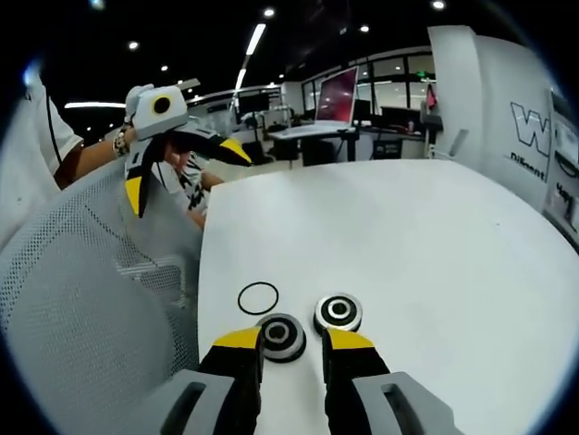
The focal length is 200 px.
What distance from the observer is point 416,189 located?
39.7cm

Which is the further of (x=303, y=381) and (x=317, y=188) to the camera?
(x=317, y=188)

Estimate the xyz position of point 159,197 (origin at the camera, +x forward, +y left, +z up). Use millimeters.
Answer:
(253, 200, 34)

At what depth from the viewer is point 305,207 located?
0.350 meters

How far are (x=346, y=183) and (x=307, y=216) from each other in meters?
0.171

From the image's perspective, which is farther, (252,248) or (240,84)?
(240,84)

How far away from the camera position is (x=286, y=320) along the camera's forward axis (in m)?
0.145

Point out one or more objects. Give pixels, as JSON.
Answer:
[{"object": "ring", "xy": [259, 296]}]

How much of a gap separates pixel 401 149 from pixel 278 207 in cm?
201.5

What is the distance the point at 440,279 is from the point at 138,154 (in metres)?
0.398

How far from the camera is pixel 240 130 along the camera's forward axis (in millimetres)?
3291

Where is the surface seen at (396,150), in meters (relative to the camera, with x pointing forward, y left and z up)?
(1.785, -1.132, 0.738)

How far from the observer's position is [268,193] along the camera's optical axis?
1.375 feet

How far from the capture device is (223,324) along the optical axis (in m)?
0.162

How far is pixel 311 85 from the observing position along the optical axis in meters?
4.135

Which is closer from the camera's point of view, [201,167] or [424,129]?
[201,167]

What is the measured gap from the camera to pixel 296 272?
0.216 m

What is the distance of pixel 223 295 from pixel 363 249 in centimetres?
18.1
